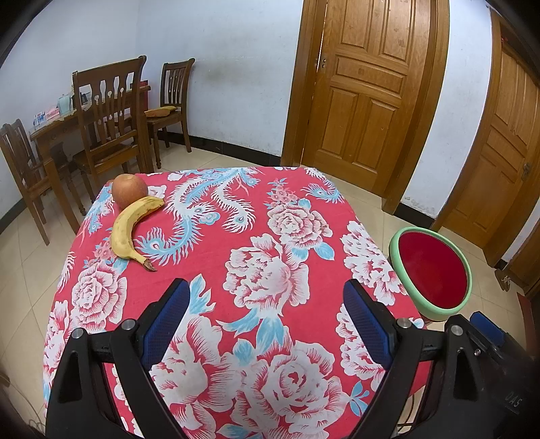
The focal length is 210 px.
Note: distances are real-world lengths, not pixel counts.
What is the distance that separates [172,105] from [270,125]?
966 mm

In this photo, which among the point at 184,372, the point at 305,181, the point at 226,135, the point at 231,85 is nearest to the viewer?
the point at 184,372

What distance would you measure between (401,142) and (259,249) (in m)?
1.512

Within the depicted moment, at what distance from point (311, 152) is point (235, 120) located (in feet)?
2.284

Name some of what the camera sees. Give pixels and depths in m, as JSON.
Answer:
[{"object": "yellow banana", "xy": [130, 228], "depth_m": 0.281}, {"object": "red flowered cloth", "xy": [270, 236], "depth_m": 0.334}, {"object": "red apple", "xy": [130, 191], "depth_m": 0.313}]

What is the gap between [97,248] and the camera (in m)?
0.263

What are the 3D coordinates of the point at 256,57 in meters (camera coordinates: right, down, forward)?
(-0.087, -1.208, 1.155)

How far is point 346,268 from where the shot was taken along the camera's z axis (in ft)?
0.980

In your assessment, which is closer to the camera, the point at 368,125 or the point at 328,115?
the point at 368,125

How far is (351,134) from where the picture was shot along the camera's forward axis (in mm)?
1418

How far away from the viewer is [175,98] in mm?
1497

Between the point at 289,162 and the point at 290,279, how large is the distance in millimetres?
1412

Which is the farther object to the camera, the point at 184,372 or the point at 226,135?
the point at 226,135

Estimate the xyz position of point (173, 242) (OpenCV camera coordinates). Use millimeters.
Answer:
(-148, 29, 301)

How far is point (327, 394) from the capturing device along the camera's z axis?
16.2cm

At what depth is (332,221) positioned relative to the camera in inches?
14.95

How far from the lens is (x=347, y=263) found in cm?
30.6

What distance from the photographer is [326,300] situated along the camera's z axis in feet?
0.839
